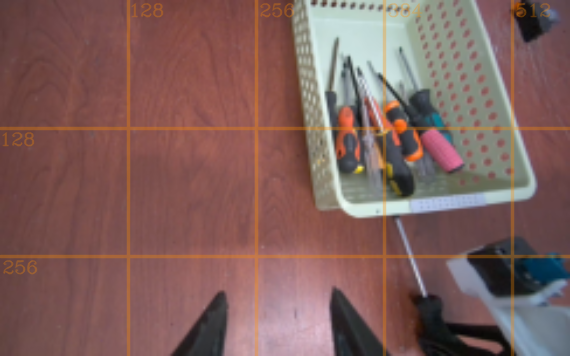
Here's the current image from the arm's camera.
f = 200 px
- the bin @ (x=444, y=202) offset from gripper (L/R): Right: 145 mm.
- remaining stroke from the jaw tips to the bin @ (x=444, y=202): 86 mm.
